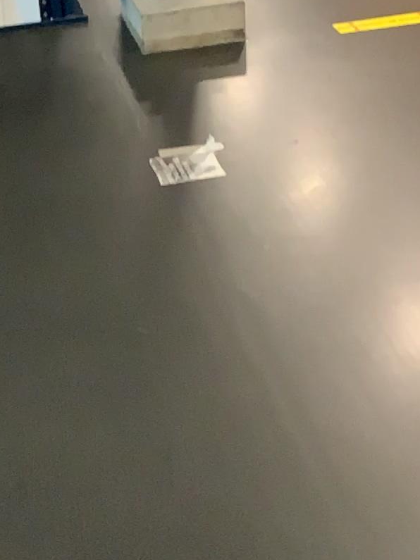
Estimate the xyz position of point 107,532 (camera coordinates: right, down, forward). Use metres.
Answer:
(-0.18, 0.43, 1.94)

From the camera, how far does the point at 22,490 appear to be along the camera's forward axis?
6.68 feet

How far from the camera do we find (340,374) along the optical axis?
230 centimetres

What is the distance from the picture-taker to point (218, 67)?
3808mm

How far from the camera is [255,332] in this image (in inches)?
95.9

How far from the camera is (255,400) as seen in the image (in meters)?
2.24

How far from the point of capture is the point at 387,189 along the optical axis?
297 centimetres

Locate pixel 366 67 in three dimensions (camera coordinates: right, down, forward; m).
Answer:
(0.52, -0.71, 3.75)

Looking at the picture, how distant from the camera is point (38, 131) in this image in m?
3.39

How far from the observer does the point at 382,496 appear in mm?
2007

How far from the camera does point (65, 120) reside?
11.3ft

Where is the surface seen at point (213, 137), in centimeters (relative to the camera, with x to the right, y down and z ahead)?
(1, -42, 330)
